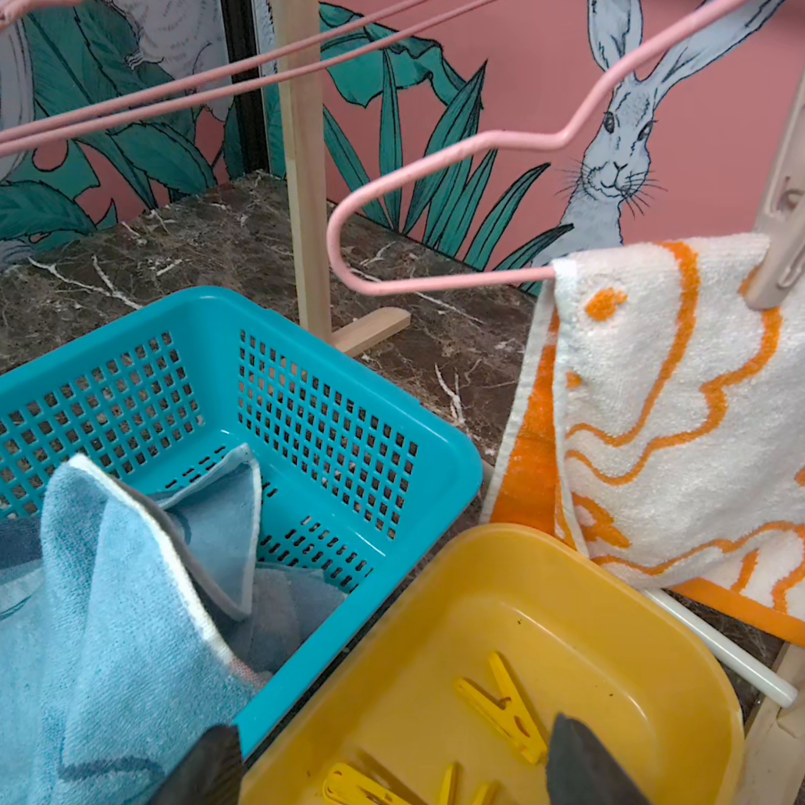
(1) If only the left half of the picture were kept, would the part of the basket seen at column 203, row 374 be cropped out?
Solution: No
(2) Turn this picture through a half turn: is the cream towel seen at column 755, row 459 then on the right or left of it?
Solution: Left
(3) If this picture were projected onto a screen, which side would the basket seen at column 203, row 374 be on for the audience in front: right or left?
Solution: Left
